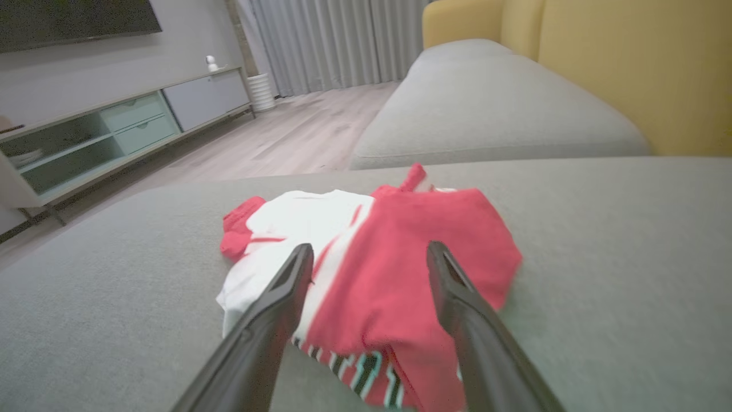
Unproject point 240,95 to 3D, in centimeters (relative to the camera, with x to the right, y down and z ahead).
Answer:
(-120.9, -128.1, 267.6)

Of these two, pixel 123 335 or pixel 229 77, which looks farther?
pixel 229 77

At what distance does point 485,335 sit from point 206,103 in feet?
9.27

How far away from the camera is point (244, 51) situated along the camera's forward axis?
9.661 ft

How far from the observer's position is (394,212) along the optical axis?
16.3 cm

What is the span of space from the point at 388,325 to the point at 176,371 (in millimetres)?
159

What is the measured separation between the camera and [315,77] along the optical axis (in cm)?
356.4

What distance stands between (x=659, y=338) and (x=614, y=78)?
2.367 feet

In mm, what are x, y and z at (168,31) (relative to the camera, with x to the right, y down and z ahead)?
(-1646, -1648, 2263)

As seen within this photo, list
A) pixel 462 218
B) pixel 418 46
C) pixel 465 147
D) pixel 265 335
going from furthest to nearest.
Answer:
pixel 418 46, pixel 465 147, pixel 462 218, pixel 265 335

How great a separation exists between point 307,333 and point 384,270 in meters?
0.05

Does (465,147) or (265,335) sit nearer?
(265,335)

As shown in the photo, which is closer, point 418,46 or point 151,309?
point 151,309

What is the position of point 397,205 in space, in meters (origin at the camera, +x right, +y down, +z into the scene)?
(0.018, -0.014, 0.166)

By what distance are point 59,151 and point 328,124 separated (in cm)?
162.5

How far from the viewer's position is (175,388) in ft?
0.57

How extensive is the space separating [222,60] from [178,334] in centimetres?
336.0

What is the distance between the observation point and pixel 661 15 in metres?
0.44

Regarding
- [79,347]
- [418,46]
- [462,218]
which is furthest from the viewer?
[418,46]

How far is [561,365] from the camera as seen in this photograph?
0.470 ft

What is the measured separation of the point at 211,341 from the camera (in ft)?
0.64

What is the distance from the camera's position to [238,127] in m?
2.68

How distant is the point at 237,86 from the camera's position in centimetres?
262.8
